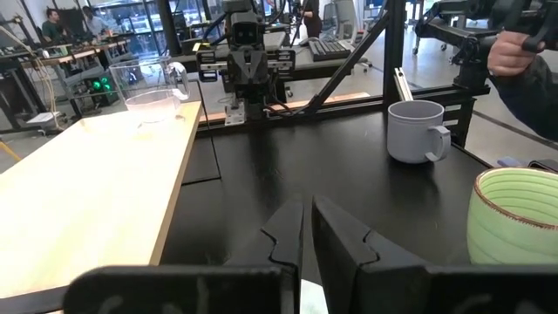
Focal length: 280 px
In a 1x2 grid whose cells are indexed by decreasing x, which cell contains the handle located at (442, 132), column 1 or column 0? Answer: Column 0.
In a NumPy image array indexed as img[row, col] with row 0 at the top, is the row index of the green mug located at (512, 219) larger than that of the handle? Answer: Yes.
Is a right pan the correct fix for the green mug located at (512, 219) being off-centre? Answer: Yes.
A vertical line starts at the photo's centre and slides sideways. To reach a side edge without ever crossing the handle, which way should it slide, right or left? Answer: Left.
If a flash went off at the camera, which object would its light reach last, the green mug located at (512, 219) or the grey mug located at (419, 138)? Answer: The grey mug.
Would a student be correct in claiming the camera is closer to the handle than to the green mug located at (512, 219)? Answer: No.
